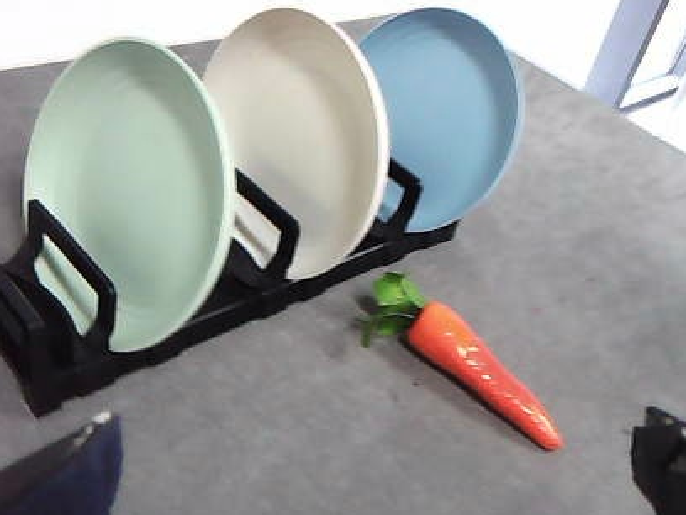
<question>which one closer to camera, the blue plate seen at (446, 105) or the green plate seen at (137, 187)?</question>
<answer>the green plate</answer>
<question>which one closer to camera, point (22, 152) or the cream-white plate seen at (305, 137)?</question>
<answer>the cream-white plate seen at (305, 137)</answer>
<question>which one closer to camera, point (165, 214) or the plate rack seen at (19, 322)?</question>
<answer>the plate rack seen at (19, 322)</answer>
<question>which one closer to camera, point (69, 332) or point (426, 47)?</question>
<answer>point (69, 332)</answer>
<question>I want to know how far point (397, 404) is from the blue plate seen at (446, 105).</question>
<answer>11.3 inches</answer>
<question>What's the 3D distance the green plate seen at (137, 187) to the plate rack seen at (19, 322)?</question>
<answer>5.2 inches</answer>
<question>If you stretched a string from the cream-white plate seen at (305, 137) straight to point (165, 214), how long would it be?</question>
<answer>5.2 inches</answer>
